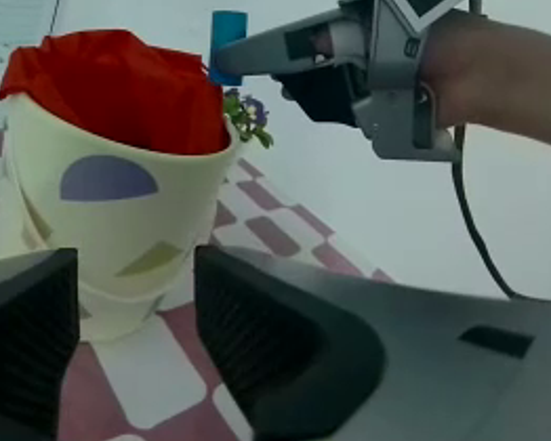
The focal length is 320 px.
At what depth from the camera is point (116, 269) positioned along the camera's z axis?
0.197 m

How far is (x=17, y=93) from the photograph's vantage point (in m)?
0.130

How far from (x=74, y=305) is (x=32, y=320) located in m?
0.028

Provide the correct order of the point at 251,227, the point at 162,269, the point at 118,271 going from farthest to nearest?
1. the point at 251,227
2. the point at 162,269
3. the point at 118,271

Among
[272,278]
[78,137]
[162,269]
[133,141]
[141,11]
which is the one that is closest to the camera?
[272,278]

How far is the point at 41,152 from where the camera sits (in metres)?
0.140

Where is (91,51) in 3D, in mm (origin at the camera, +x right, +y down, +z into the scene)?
(-155, -144, 218)

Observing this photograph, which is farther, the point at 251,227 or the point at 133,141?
the point at 251,227

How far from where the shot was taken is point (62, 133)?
13.4 centimetres

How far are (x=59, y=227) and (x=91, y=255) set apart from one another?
27 millimetres

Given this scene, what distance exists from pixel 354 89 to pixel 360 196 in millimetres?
615

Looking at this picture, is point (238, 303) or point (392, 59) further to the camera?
point (392, 59)

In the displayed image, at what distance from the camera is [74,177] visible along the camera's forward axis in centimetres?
14.8

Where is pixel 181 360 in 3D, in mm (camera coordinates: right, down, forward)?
(-73, 127, 287)

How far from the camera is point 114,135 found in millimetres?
277

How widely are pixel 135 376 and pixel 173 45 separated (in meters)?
0.890

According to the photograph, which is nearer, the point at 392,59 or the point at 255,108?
the point at 392,59

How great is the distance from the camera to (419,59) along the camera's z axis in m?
0.175

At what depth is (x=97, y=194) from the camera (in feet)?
0.513

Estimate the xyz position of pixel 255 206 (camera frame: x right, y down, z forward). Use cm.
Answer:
(-3.4, -2.3, 57.8)

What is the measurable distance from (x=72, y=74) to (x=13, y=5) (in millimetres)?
509

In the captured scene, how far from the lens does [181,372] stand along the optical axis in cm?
27.8

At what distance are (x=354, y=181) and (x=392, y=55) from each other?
653 millimetres
